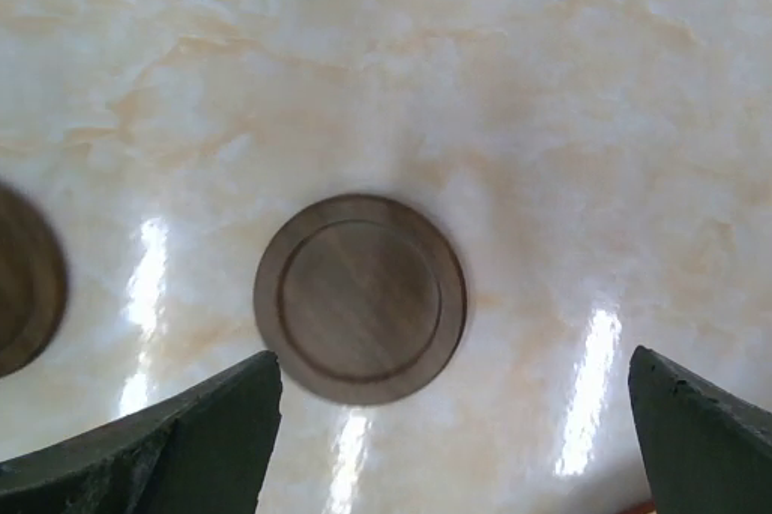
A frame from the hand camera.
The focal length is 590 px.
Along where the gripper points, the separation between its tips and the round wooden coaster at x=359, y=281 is 80 millimetres.
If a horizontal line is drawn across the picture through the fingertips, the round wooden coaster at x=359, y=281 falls above it.
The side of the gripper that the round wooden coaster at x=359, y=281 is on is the left.
